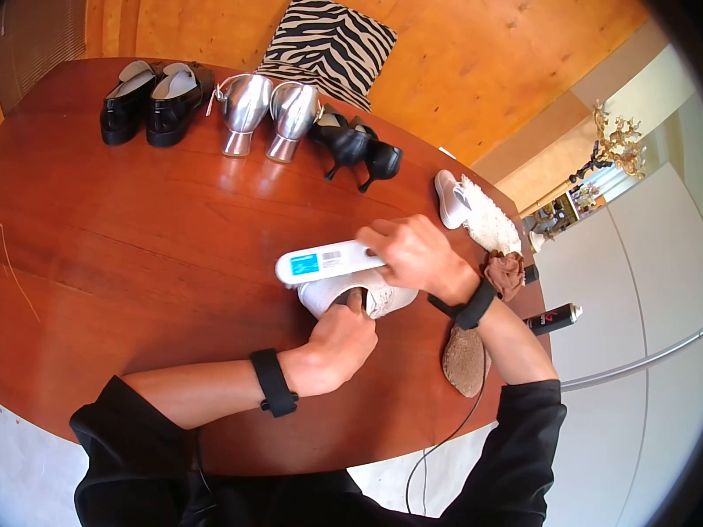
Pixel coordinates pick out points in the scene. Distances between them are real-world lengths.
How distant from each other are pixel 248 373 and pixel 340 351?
8.6 centimetres

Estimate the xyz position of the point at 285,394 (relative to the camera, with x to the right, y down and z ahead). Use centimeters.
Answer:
(-5.3, 11.0, 20.2)

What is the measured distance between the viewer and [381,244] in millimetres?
270

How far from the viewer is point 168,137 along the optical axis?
0.314m

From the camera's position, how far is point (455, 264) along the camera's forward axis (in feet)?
0.898

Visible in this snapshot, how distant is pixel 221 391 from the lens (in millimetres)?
184

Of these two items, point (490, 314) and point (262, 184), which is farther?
point (262, 184)

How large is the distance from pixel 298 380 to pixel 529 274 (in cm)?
76.1

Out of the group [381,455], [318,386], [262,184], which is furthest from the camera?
[262,184]

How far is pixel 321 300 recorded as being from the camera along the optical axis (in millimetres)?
298

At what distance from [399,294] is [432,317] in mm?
96

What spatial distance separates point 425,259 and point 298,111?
0.264 metres

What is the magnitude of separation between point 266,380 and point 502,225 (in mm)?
800

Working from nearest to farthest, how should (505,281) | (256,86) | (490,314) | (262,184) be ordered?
(490,314), (256,86), (262,184), (505,281)

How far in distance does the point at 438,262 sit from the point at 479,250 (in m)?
0.425

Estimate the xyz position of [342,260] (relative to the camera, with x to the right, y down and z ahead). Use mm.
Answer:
(-9, -3, 294)

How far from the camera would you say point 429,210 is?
567 mm

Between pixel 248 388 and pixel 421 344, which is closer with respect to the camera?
pixel 248 388

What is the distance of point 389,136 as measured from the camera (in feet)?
1.976

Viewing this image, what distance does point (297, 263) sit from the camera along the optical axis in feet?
0.942

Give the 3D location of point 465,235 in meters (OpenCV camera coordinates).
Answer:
(0.278, -0.068, 0.609)

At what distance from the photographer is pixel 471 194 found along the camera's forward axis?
0.702 m

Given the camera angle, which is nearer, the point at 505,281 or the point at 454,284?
the point at 454,284
